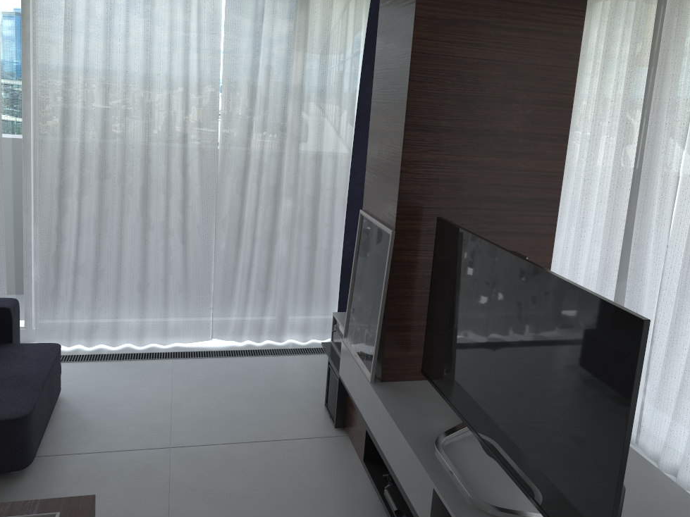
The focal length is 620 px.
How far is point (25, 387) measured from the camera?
9.85 ft

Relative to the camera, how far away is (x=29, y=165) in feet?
12.8

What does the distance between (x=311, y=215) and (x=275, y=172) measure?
39 cm

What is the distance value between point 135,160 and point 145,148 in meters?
0.14

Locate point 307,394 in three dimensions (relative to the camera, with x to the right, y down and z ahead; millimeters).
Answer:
(-223, 808, 3791)

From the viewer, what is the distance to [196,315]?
4.31m

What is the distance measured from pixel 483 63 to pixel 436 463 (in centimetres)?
161

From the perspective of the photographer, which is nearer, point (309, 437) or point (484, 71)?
point (484, 71)

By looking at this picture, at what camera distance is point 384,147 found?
2828 millimetres

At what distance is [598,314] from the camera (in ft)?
5.36

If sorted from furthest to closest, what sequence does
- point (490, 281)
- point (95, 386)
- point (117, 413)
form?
point (95, 386) → point (117, 413) → point (490, 281)

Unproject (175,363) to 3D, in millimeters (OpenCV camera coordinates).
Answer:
(-1085, 671, 4058)

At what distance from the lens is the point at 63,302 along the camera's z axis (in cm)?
407

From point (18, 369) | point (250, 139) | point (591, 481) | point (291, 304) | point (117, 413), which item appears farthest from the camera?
point (291, 304)

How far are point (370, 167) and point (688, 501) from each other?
184cm

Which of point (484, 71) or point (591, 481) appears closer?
point (591, 481)

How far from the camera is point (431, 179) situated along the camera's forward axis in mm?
2674

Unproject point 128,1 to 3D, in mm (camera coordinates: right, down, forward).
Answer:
(-1316, -1563, 3664)

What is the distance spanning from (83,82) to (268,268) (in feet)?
5.50

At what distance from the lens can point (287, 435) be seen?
334 cm

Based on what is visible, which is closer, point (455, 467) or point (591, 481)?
point (591, 481)

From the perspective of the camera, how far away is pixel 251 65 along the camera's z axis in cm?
391

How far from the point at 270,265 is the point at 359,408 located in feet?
5.19
